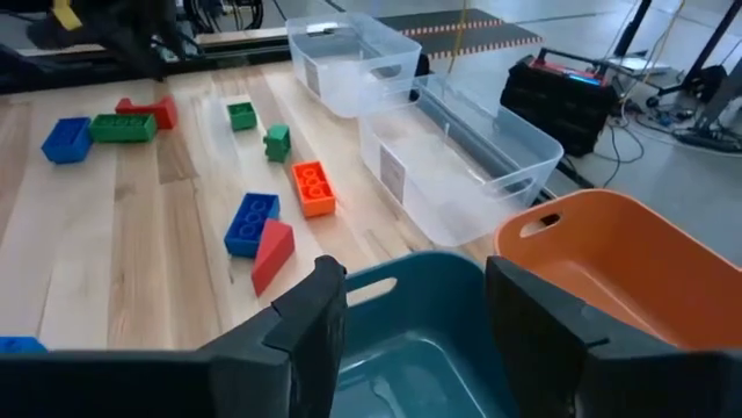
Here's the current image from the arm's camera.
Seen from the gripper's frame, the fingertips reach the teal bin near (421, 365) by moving 1 inch to the right, 6 inches down and 5 inches forward.
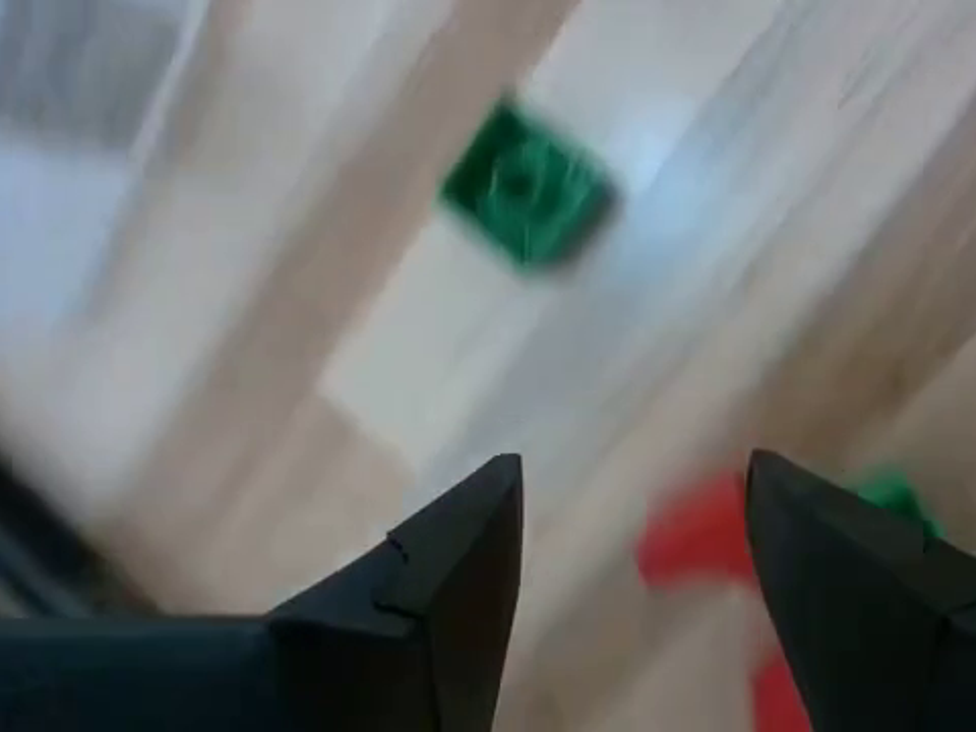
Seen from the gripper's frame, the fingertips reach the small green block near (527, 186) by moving 1 inch to the left, 2 inches up and 3 inches forward.
